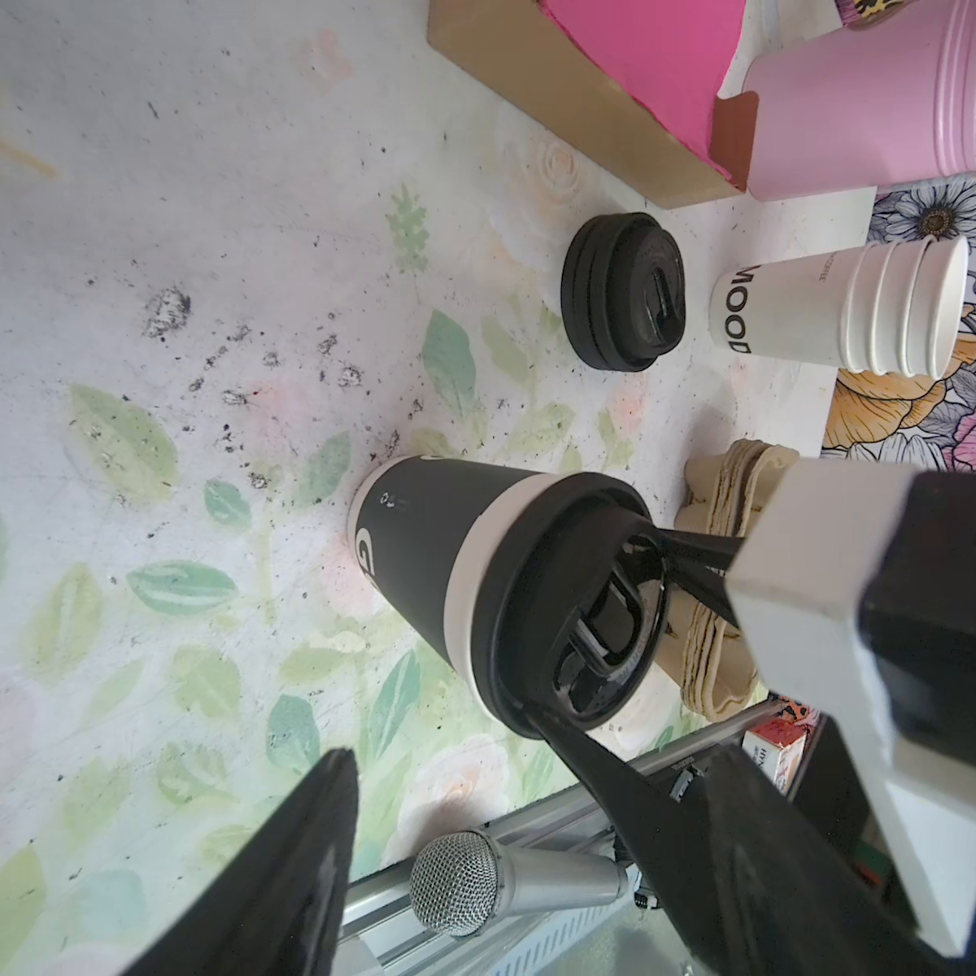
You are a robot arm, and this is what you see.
1. Give the lateral move that would center the gripper on the brown cardboard square near (559, 102). (in centimetres)
Right 1.0 centimeters.
2. How much left-right adjustment before the fingers are lined up with the round black lid near (579, 607) in centimetres?
Right 1.2 centimeters.
3. distance gripper fingertips→the black-printed paper cup near (424, 549) in centimetres?
Roughly 11.1 centimeters.
4. Would the hand remain short of the brown cardboard square near (559, 102) following a 50 centimeters forward move along its axis?
No.
